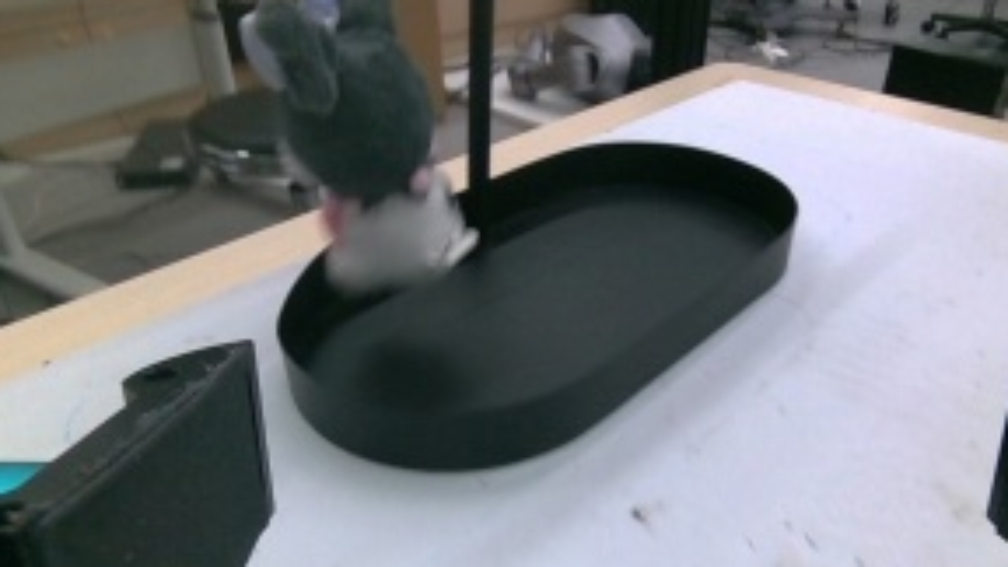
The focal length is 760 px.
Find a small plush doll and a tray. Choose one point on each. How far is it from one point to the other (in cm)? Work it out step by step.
Small plush doll: at (344, 78), depth ~ 27.5 cm
Tray: at (456, 372), depth ~ 33.1 cm
Difference across the image ~ 11.4 cm
Depth difference = 33.1 - 27.5 = 5.6 cm
Straight-line distance = sqrt(difference across the image**2 + depth difference**2) = sqrt(11.4**2 + 5.6**2) = 12.7 cm
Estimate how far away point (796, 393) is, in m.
0.322
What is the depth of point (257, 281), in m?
0.395
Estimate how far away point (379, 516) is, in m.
0.264
